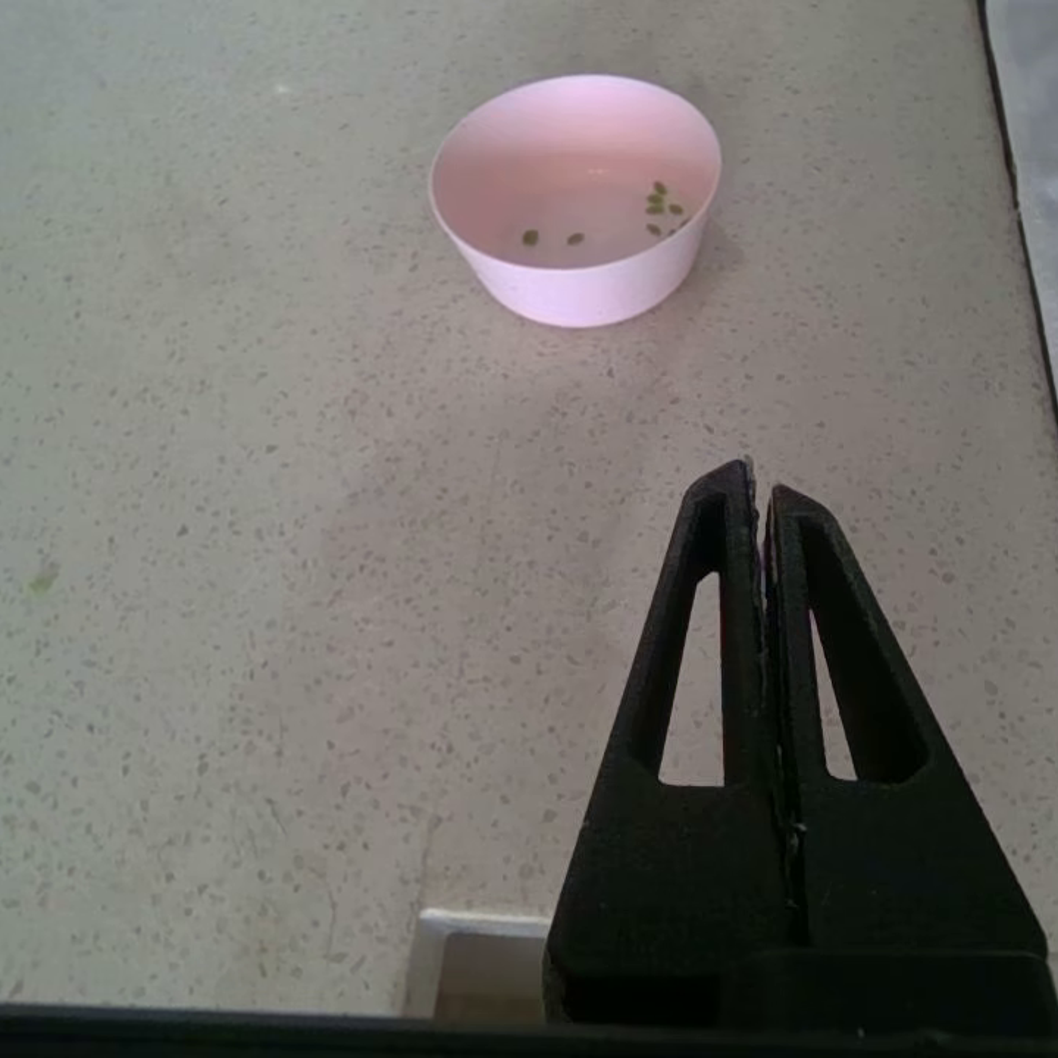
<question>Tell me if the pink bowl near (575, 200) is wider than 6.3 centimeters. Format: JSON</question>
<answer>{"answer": true}</answer>
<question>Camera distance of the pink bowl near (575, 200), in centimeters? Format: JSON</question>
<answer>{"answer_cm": 45.0}</answer>
